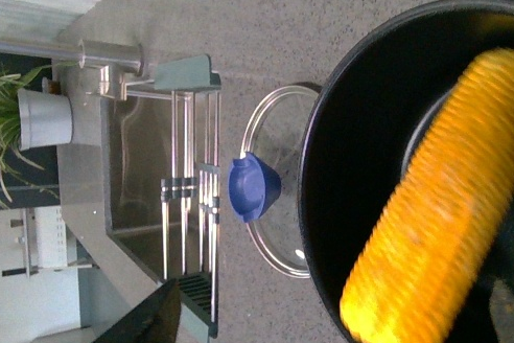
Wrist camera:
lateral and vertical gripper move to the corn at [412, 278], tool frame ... 4.4 cm to the right, then 5.2 cm down
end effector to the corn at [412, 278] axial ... 6.3 cm
